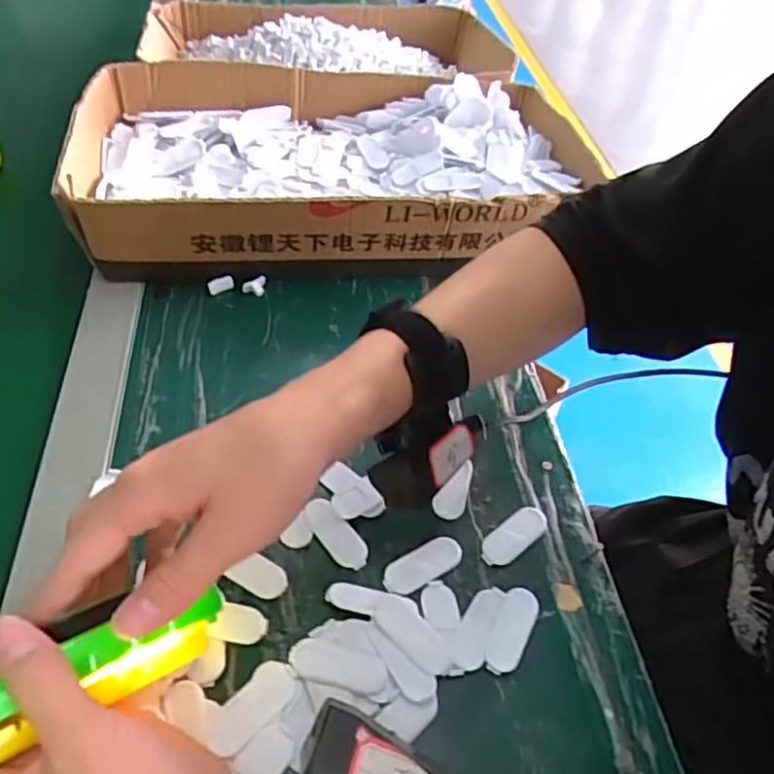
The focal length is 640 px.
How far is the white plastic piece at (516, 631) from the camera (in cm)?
35.2
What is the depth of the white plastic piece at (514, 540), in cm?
39.0
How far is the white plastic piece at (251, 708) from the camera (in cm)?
31.1
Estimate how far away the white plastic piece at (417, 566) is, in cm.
37.1
